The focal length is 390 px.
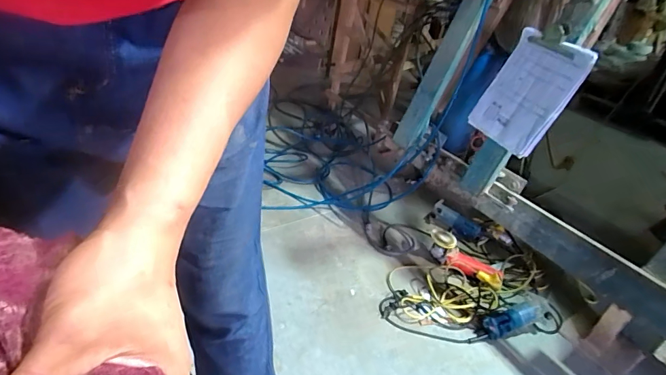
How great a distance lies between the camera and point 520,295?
4.118 feet

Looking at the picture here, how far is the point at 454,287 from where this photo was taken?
1.315 meters

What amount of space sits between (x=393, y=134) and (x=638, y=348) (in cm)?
95.5

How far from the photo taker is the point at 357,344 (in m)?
1.111

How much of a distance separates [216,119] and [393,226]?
136.1 cm

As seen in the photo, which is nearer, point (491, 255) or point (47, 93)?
point (47, 93)

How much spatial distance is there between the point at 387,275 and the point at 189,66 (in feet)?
3.887

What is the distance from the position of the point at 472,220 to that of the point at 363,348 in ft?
2.450

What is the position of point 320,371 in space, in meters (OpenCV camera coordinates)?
(-0.033, 0.482, 1.019)

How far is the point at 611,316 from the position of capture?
106.2cm

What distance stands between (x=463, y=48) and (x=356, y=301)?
0.855 m

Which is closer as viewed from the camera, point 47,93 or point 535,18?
point 47,93

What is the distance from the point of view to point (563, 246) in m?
0.980

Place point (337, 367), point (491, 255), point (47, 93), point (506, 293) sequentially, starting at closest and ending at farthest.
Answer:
1. point (47, 93)
2. point (337, 367)
3. point (506, 293)
4. point (491, 255)

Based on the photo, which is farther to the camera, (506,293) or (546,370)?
(506,293)

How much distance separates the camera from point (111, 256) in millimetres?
207

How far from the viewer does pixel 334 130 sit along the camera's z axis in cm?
212.4

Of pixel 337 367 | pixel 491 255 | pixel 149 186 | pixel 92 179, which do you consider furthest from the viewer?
pixel 491 255

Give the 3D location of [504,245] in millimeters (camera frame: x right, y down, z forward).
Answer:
(655, 222, 1486)

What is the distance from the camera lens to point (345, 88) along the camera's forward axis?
2195 mm

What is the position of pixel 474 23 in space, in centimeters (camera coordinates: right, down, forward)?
(40.9, -47.4, 112.3)

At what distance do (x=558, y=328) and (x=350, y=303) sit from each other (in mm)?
641

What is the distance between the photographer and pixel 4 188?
16.63 inches
